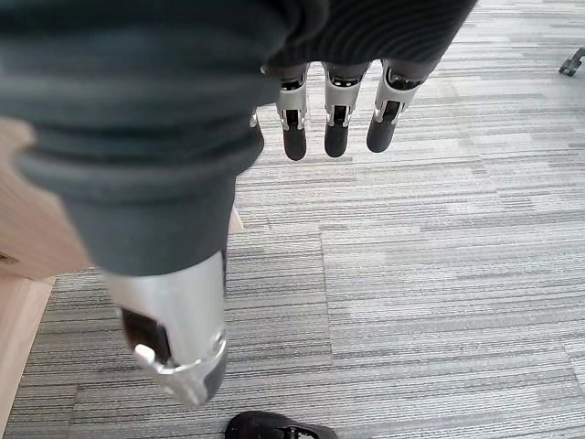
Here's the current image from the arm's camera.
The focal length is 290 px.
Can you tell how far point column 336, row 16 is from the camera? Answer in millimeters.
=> 69mm
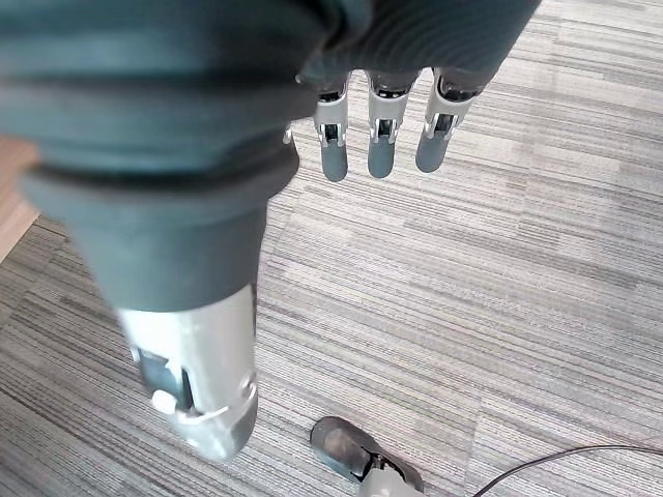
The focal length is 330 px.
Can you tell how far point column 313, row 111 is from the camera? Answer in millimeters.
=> 62mm
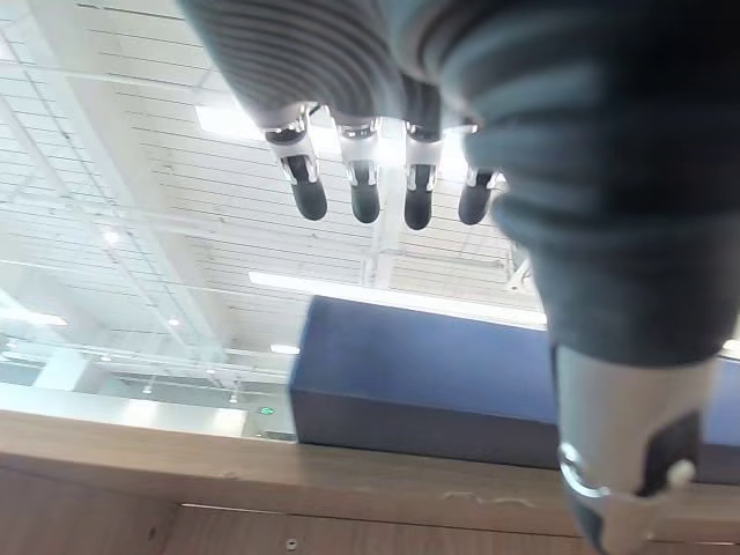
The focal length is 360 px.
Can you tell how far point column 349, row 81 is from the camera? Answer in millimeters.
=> 83mm
